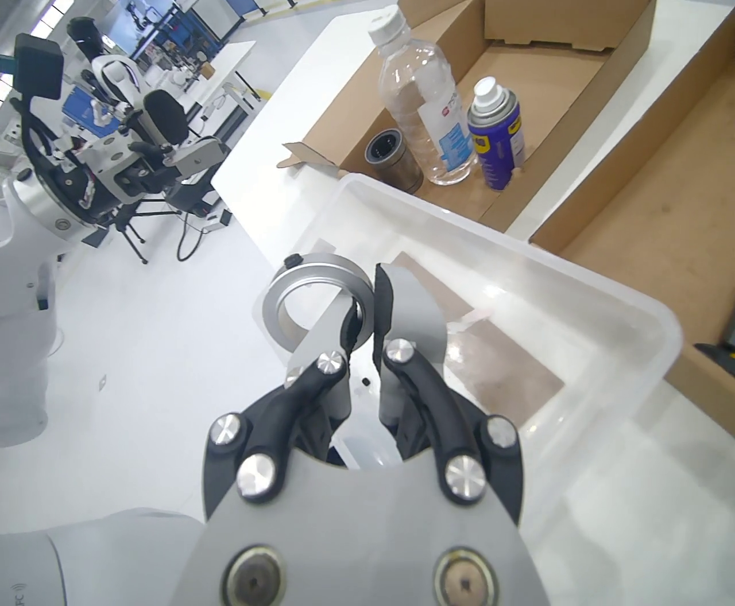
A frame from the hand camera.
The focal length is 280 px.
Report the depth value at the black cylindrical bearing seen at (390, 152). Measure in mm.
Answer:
315 mm
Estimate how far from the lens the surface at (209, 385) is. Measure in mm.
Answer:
1603 mm
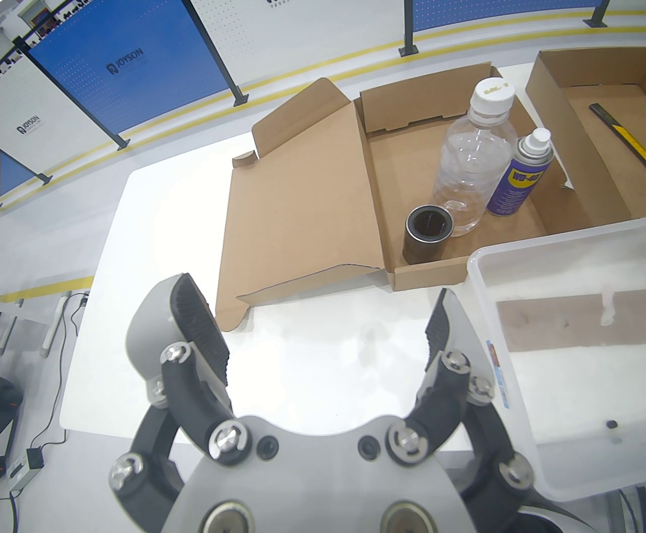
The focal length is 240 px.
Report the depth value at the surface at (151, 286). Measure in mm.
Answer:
446 mm
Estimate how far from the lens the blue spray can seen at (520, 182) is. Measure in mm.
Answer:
259 mm
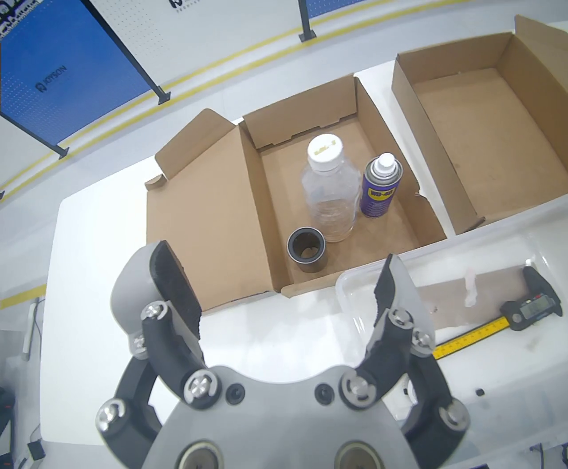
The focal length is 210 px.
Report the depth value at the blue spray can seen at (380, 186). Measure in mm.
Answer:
252 mm
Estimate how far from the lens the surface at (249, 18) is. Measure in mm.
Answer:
1661 mm
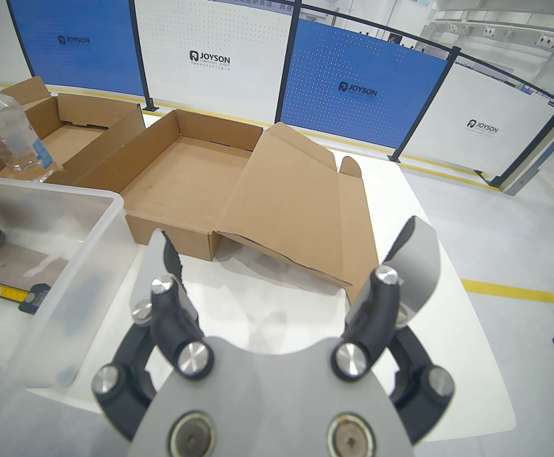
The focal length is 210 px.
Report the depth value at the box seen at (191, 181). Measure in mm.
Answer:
408 mm
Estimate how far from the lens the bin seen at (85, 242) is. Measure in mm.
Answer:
189 mm
